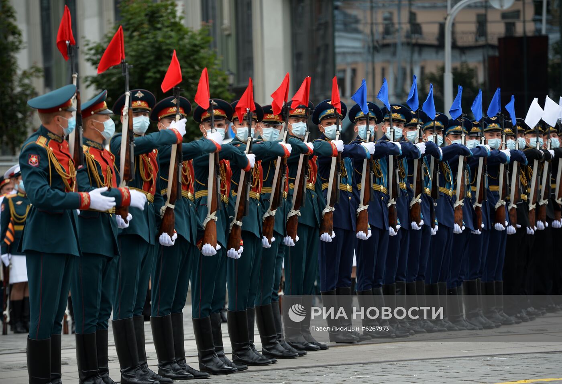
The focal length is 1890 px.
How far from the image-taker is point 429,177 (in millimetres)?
21062

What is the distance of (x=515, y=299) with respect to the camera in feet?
78.0

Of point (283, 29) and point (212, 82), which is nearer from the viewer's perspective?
point (212, 82)

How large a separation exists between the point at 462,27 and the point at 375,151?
3413 cm

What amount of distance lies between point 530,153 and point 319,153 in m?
6.34

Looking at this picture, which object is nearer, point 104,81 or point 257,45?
point 104,81

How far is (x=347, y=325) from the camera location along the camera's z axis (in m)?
18.8

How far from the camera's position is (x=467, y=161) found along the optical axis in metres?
21.7

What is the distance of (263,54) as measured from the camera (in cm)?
5784

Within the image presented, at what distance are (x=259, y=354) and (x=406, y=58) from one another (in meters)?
36.8

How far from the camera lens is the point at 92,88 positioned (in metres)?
69.6

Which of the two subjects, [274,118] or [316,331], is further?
[316,331]

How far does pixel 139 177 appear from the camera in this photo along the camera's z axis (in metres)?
14.1

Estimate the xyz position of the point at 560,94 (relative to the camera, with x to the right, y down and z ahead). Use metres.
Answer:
(7.69, -2.66, 51.81)

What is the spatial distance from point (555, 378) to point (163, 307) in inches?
122

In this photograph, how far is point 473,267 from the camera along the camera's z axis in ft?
72.4

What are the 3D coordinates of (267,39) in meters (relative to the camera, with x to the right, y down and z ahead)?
(-0.42, -4.64, 57.59)

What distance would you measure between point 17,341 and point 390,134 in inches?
195

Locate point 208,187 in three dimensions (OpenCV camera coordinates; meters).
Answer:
(-0.58, -0.03, 15.15)

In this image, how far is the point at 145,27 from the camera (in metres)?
40.0

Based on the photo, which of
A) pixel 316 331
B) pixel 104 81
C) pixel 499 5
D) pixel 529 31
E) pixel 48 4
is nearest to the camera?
pixel 316 331

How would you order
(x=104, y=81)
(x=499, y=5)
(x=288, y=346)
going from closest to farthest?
(x=288, y=346) → (x=499, y=5) → (x=104, y=81)

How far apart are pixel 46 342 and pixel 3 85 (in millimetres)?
39604
